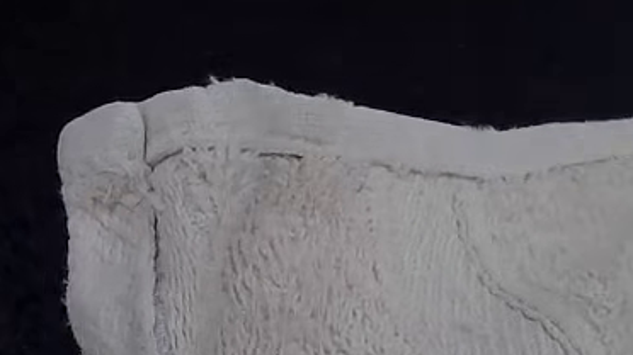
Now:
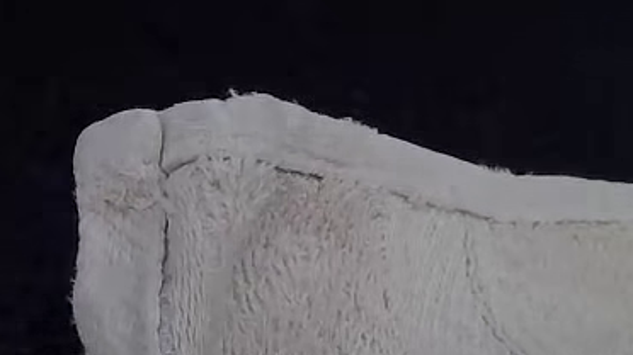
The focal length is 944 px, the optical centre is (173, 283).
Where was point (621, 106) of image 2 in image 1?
out of view
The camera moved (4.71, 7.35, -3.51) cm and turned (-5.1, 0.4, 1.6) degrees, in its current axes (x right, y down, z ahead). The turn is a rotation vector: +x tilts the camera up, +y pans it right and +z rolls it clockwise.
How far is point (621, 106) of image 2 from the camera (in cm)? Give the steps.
In image 1: out of view, so can't triangulate
Depth by eye ≈ 27.1 cm
